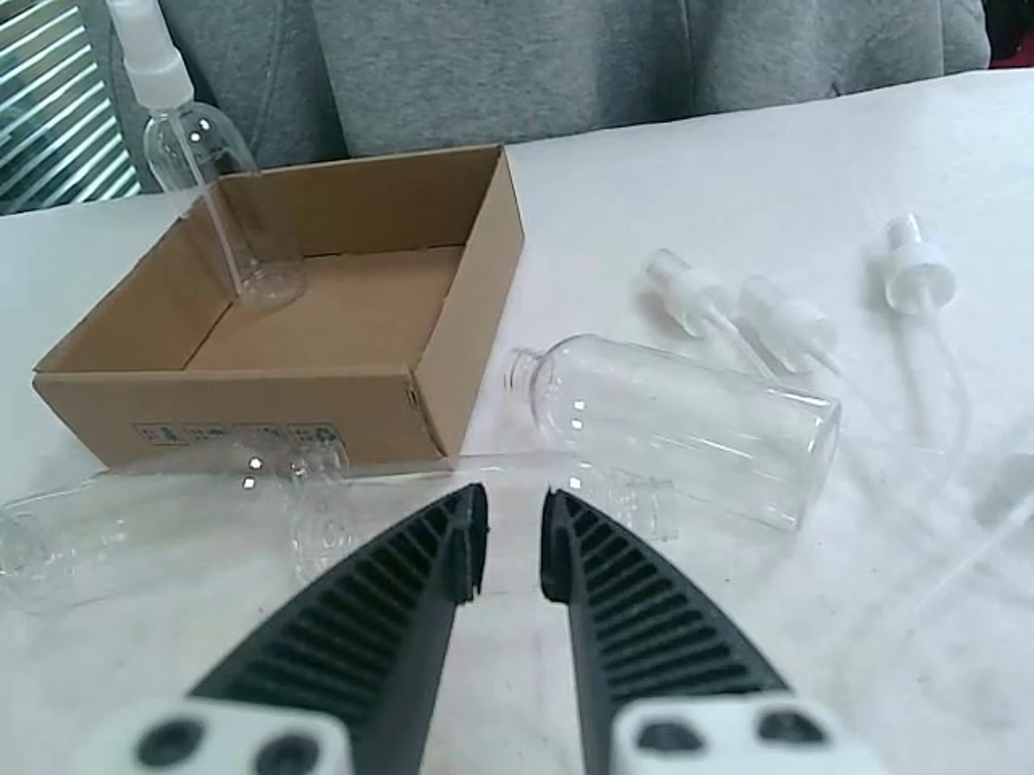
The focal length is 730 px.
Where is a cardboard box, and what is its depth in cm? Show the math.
Pixel: (470, 309)
Opposite edges: (77, 325), (504, 301)
Apparent size = √((504 − 77)² + (325 − 301)²) = 428 px
Real size ≈ 18.3 cm
Depth = focal length × real size / apparent size = 730 × 18.3 / 428 = 31.2 cm
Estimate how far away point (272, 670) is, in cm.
8.6
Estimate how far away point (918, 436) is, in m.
0.239
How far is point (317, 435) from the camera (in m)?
0.275
